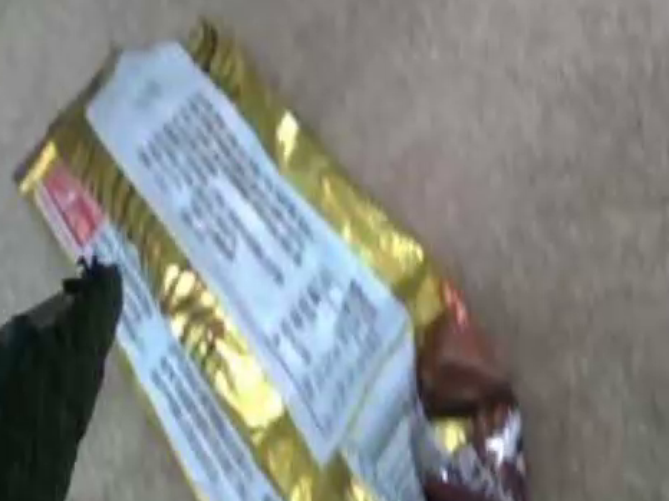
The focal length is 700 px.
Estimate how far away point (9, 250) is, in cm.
22.5
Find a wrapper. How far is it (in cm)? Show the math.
Position in the image: (323, 385)
Edges: (173, 452), (459, 294)
Apparent size = sqrt((459 - 173)^2 + (452 - 294)^2) = 327 px
Actual size: about 7.6 cm
Depth = focal length * actual size / apparent size = 700 * 7.6 / 327 = 16.3 cm
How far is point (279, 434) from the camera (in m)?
0.163
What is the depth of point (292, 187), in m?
0.186
